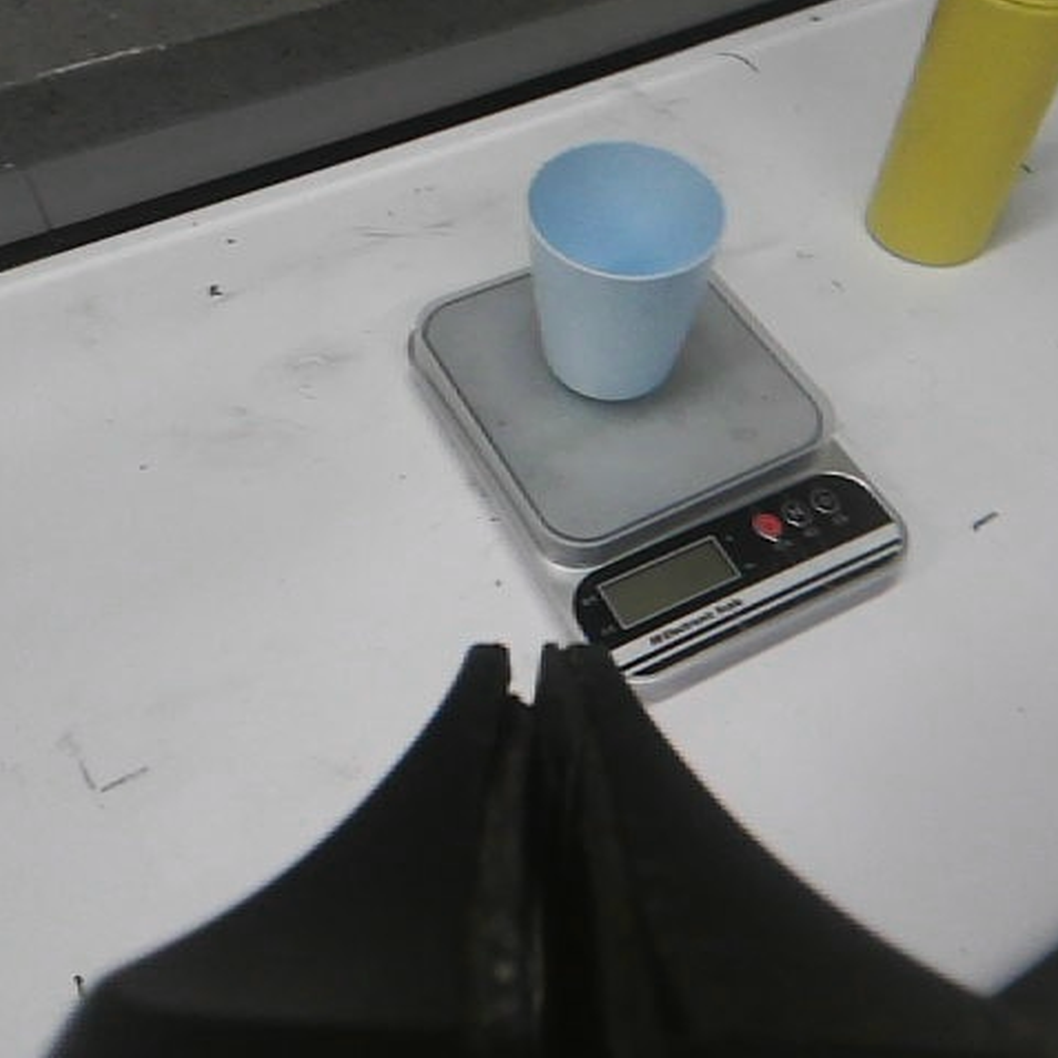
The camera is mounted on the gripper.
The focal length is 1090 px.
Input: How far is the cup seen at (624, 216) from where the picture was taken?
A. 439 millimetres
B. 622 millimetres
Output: A
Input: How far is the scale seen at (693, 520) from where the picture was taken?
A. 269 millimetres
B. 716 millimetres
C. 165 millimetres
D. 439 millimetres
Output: D
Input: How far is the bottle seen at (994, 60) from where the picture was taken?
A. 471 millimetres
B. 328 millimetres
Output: A
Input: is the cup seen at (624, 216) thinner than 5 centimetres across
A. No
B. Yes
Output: A
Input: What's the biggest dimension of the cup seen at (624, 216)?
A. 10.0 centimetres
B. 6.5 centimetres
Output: A
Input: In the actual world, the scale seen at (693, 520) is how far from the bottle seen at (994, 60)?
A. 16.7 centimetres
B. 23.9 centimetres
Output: B
